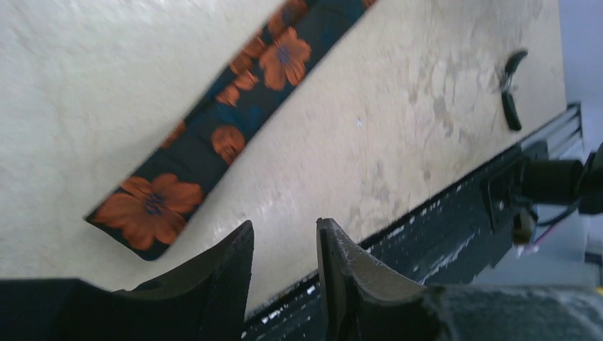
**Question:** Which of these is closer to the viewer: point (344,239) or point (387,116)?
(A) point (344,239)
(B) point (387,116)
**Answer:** A

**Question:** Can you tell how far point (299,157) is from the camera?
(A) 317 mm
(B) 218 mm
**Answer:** B

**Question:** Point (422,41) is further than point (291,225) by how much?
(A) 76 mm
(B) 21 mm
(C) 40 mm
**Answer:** A

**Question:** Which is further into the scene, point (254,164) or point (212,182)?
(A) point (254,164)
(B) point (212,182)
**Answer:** A

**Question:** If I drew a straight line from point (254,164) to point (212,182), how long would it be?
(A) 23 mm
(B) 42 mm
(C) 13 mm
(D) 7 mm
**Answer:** B

